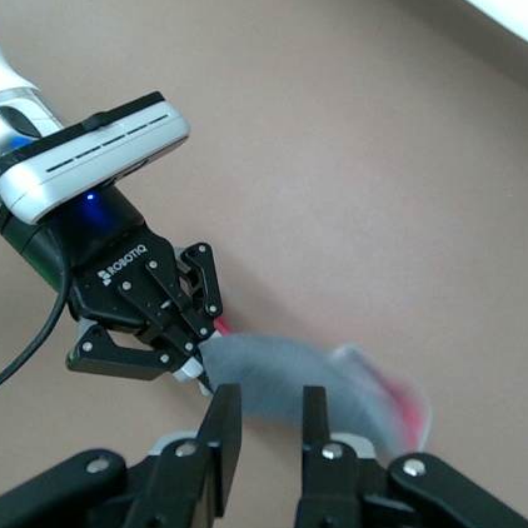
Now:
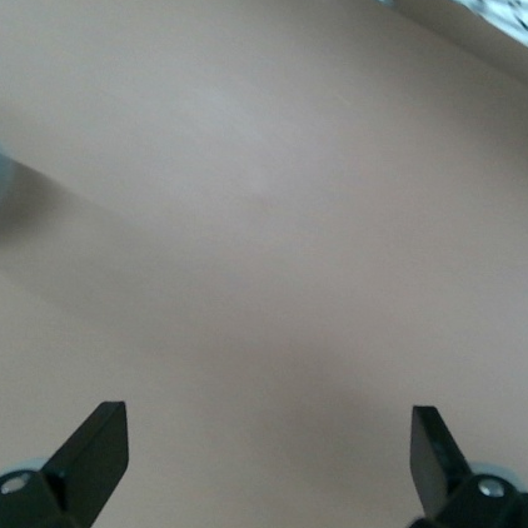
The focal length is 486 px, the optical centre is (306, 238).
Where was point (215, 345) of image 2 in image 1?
hidden
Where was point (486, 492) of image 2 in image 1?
on the gripper
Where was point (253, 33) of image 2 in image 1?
[499, 167]
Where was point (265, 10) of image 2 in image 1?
[515, 148]
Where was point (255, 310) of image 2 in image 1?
[454, 457]
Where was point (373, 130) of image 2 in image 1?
out of view
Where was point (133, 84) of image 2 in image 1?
[370, 191]
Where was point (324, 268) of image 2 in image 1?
out of view
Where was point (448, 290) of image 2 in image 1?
out of view
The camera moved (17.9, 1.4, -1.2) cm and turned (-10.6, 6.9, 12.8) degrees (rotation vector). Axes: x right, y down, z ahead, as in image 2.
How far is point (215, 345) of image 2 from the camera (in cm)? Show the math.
Match in image 1: hidden, so can't triangulate
Depth by eye ≈ 54.1 cm
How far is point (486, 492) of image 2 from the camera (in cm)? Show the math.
Match in image 1: it moves with the camera, so can't triangulate
Depth by eye ≈ 10.1 cm
